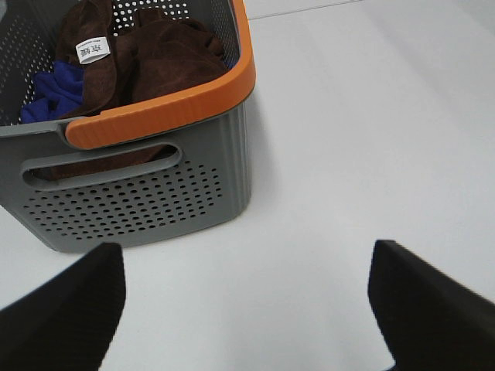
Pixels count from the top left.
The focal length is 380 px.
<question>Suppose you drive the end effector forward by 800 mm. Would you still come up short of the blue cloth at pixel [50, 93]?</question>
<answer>no</answer>
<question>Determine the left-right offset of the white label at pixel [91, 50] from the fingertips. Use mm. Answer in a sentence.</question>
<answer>I'd say 161 mm to the left.</answer>
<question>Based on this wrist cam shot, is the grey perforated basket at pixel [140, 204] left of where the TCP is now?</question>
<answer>yes</answer>
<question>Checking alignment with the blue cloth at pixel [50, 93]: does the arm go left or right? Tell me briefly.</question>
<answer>left</answer>
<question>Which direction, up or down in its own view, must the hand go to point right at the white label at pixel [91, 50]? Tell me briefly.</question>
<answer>Up from the camera's view.</answer>
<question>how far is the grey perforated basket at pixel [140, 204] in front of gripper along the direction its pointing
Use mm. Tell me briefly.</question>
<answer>Close to 213 mm.</answer>
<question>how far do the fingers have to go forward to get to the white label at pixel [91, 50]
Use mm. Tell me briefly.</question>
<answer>332 mm from the fingertips.</answer>
